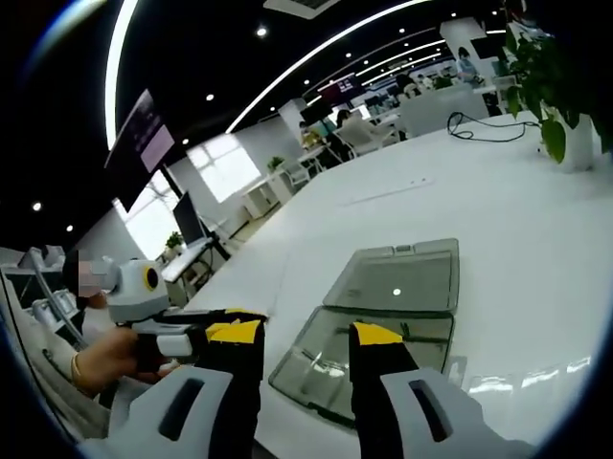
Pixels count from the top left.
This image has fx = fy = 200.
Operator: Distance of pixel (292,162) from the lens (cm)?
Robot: roughly 357 cm
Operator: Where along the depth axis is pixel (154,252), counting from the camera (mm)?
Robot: roughly 3461 mm
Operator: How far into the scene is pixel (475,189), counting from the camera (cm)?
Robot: roughly 29 cm
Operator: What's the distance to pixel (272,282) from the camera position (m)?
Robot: roughly 0.45 m
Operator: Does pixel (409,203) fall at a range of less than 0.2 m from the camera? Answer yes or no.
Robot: no
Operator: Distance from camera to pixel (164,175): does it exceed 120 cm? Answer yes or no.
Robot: no
